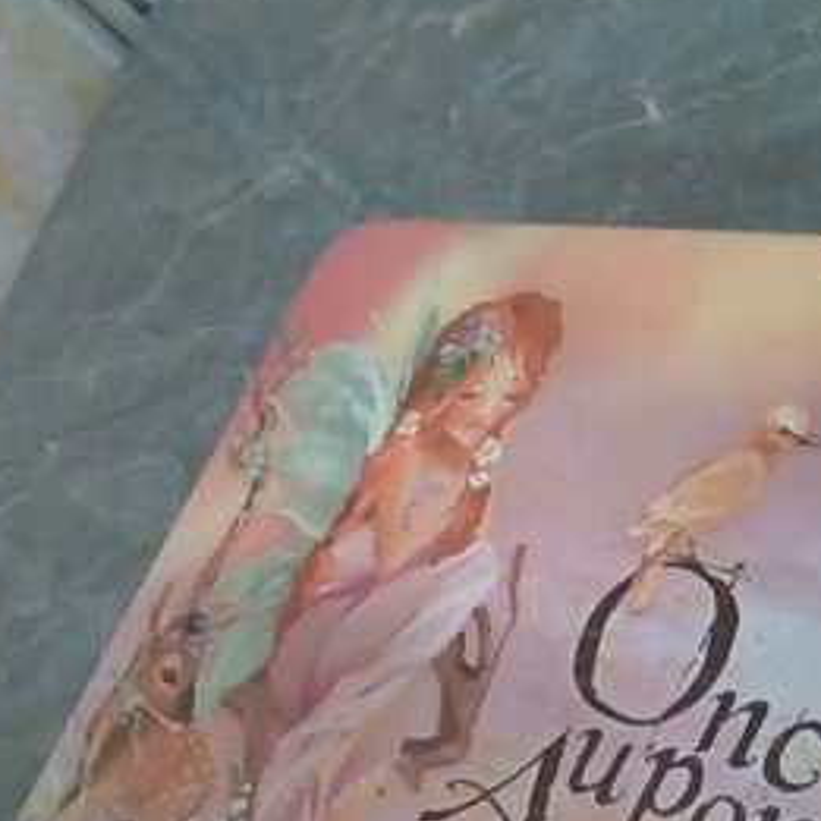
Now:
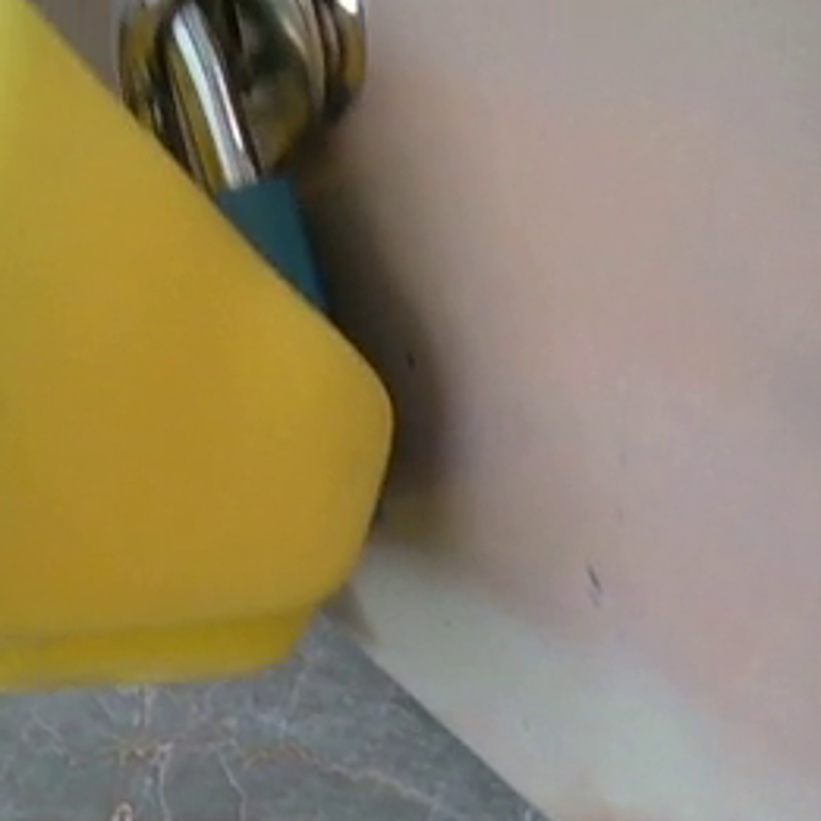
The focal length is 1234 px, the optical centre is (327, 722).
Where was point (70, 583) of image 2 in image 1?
out of view
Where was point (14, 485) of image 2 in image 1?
out of view
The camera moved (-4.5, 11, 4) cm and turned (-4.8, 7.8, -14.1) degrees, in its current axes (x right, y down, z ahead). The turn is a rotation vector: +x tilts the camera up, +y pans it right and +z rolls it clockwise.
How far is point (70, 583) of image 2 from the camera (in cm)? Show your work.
In image 1: out of view, so can't triangulate
Depth by eye ~ 6.6 cm
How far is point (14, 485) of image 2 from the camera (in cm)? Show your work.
In image 1: out of view, so can't triangulate
Depth by eye ~ 6.2 cm
